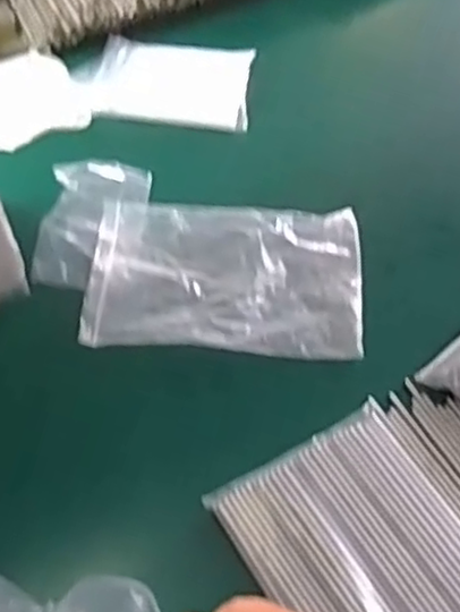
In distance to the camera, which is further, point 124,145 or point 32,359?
point 124,145

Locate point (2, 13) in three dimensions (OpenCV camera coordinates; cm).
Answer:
(-31.3, -40.4, 106.1)

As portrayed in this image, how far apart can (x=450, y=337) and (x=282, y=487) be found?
229 mm

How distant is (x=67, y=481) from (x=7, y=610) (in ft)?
0.54

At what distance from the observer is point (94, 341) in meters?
0.80

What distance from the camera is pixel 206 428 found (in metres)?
0.78

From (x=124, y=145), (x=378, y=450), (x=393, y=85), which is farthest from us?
(x=393, y=85)

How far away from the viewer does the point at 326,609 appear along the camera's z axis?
63.8 cm

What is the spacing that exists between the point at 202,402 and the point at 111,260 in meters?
0.19

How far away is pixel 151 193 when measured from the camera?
0.93 m

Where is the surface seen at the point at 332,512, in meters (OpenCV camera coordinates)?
(0.089, 0.179, 0.685)

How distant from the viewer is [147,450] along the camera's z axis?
2.569 feet

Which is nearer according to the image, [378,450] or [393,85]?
[378,450]

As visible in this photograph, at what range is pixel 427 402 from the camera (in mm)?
753

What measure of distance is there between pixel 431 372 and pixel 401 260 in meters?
0.15

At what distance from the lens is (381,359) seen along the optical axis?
2.562 feet

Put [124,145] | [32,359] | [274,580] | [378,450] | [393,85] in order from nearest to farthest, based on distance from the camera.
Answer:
[274,580] < [378,450] < [32,359] < [124,145] < [393,85]

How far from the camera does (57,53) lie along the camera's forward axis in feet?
3.44

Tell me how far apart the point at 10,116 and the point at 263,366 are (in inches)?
19.23

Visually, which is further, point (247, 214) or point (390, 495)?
point (247, 214)

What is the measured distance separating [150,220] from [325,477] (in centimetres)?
36.1

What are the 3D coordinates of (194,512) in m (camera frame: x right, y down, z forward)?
(-0.035, 0.201, 0.765)

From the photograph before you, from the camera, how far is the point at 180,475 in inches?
30.53
